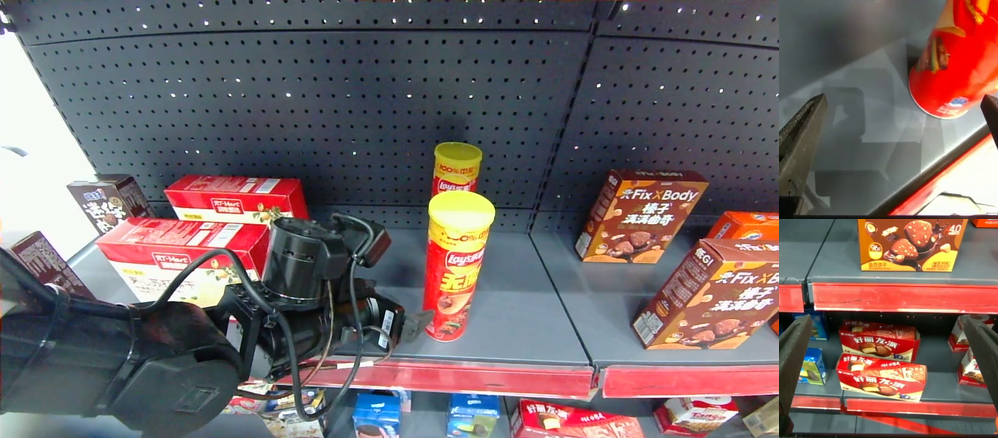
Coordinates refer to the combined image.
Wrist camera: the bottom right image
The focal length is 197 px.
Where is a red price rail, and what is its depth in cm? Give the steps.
Pixel: (937, 298)
Endpoints: (941, 312), (942, 284)
Size in the image = √((942 − 941)² + (312 − 284)²) = 28 px
Actual size ≈ 4.2 cm
Depth = focal length × actual size ÷ size in the image = 197 × 4.2 ÷ 28 = 29.6 cm
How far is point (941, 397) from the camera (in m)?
0.55
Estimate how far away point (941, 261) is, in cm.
27.3
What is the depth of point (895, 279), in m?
0.27
